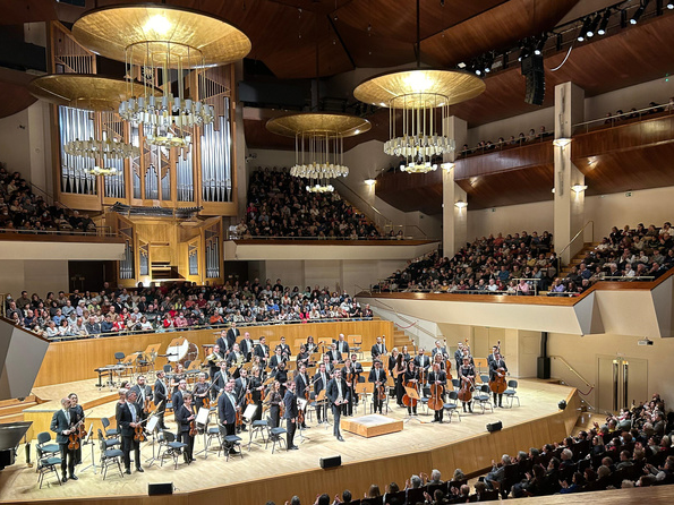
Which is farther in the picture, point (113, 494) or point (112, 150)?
point (112, 150)

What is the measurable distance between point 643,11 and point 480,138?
7.75 metres

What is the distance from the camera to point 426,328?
59.6 feet

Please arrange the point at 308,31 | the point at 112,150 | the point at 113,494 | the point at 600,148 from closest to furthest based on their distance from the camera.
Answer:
1. the point at 113,494
2. the point at 112,150
3. the point at 600,148
4. the point at 308,31

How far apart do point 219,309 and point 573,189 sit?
10.4m

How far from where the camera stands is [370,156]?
23.4 meters

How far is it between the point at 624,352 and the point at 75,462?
1265 cm

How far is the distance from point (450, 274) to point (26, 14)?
13.7 m

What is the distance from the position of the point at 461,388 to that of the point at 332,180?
13.1 meters

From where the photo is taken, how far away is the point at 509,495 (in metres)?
7.22

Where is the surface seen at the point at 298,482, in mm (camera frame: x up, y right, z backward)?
(-3391, -565, -8570)

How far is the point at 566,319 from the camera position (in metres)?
13.1

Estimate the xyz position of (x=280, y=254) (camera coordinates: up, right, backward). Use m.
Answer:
(-0.06, -1.88, -19.41)

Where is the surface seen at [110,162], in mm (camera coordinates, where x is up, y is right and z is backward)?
(2618, -6582, -17059)

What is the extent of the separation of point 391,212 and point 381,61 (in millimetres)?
5843

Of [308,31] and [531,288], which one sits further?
[308,31]

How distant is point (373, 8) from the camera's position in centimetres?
1601

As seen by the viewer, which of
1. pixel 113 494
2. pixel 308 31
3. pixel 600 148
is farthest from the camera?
pixel 308 31

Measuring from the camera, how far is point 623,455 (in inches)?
292

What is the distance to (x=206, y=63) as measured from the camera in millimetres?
9016

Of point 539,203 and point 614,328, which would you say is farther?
point 539,203

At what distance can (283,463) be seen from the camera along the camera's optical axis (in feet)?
29.7

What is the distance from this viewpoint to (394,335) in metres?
18.2
